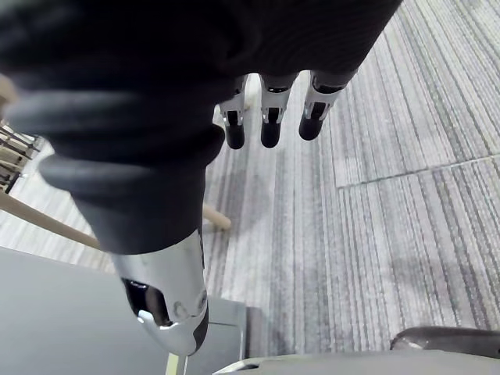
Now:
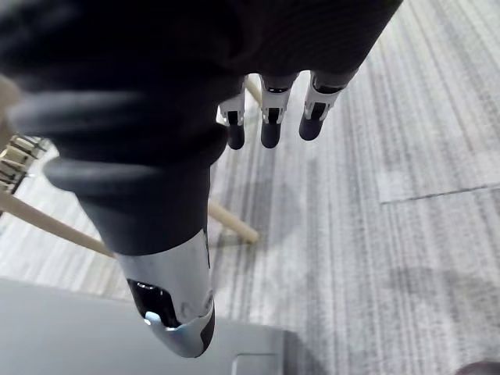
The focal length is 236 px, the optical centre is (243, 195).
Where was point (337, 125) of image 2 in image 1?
hidden
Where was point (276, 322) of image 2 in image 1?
[244, 300]
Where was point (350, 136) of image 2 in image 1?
hidden
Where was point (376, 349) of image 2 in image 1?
[327, 319]
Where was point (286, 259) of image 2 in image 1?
[254, 244]
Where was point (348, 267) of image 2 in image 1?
[307, 247]
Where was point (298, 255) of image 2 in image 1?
[265, 239]
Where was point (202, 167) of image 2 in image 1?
on the gripper
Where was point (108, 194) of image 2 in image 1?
on the gripper
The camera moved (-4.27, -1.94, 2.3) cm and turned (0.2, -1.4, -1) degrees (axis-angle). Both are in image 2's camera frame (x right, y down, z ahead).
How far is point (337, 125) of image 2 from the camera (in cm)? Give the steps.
Match in image 1: hidden, so can't triangulate
Depth: about 46.2 cm
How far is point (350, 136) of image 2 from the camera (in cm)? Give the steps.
Match in image 1: hidden, so can't triangulate
Depth: about 43.2 cm
